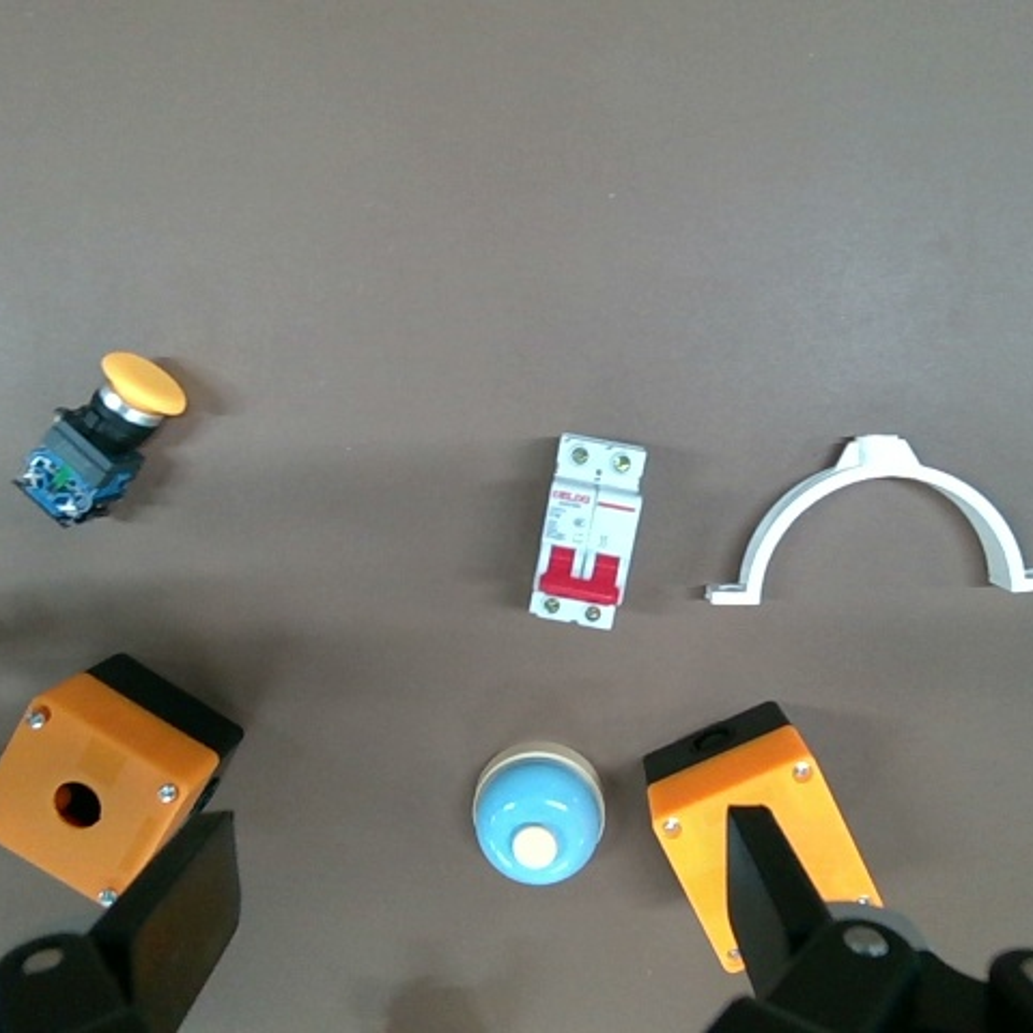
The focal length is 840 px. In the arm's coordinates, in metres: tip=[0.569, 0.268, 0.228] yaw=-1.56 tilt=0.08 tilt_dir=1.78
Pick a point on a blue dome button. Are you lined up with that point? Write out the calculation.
Blue dome button: pixel (536, 814)
Spot straight below the gripper: (544, 600)
Error right in the picture ≈ -0.005 m
Error up in the picture ≈ -0.099 m
Picture right, in the arm's axes = (cos(yaw), sin(yaw)) = (cos(-1.56), sin(-1.56)) = (0.011, -1.000)
Picture up, in the arm's axes = (-sin(yaw), cos(yaw)) = (1.000, 0.011)
Move = error right × picture right + error up × picture up = -0.005 × (0.011, -1.000) + (-0.099) × (1.000, 0.011) = (-0.099, 0.004) m
Goal = tip + move = (0.569, 0.268) + (-0.099, 0.004) = (0.470, 0.272) m
Length of the move = √((-0.099)² + 0.004²) = 0.099 m
Lined up (within 0.02 m)? 0.099 ≥ 0.02, so no
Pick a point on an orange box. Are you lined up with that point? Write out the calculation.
Orange box: pixel (704, 853)
Spot straight below the gripper: (544, 600)
Error right in the picture ≈ 0.066 m
Error up in the picture ≈ -0.103 m
Picture right, in the arm's axes = (cos(yaw), sin(yaw)) = (cos(-1.56), sin(-1.56)) = (0.011, -1.000)
Picture up, in the arm's axes = (-sin(yaw), cos(yaw)) = (1.000, 0.011)
Move = error right × picture right + error up × picture up = 0.066 × (0.011, -1.000) + (-0.103) × (1.000, 0.011) = (-0.102, -0.067) m
Goal = tip + move = (0.569, 0.268) + (-0.102, -0.067) = (0.467, 0.201) m
Length of the move = √((-0.102)² + (-0.067)²) = 0.122 m
Lined up (within 0.02 m)? 0.122 ≥ 0.02, so no
